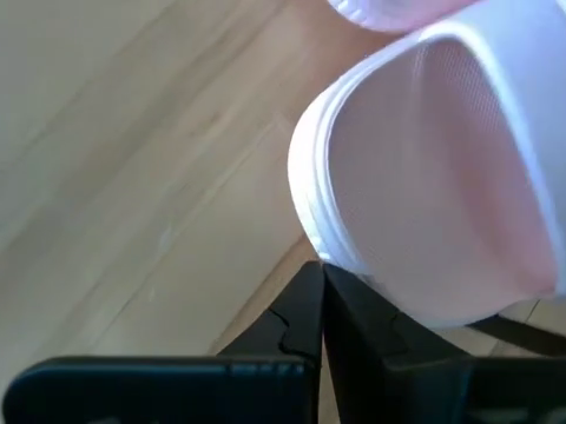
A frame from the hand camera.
At what distance from the camera does the surface at column 262, row 245 appear? Use a full sentence.
From the lens, the surface at column 262, row 245 is about 12.0 cm away.
I want to know how far the surface at column 342, row 377 is from the surface at column 449, row 258. Use a full sentence.
The segment joining the surface at column 342, row 377 and the surface at column 449, row 258 has a length of 4.9 cm.
I need the actual distance from the surface at column 135, row 326 to the surface at column 262, row 245, not the on-screen one. Use a full sentence.
A string stretched from the surface at column 135, row 326 to the surface at column 262, row 245 would measure 4.3 cm.
i need the depth for the surface at column 81, row 110
Use a full sentence.
The surface at column 81, row 110 is at a depth of 10.3 cm.
